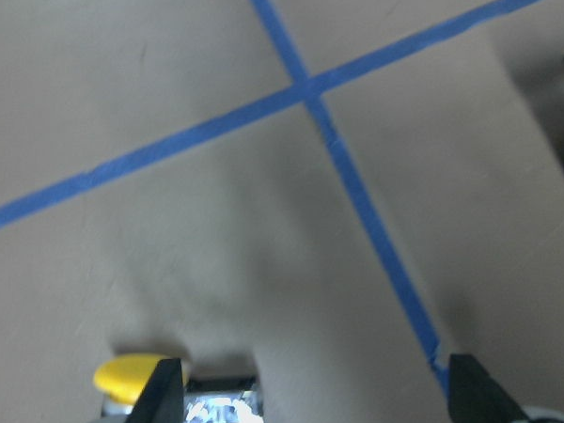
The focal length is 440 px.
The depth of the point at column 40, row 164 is 9 inches.
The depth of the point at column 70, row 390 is 8 inches.
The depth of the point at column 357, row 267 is 9 inches.
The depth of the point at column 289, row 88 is 9 inches.
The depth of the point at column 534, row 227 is 9 inches.
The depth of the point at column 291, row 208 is 9 inches.
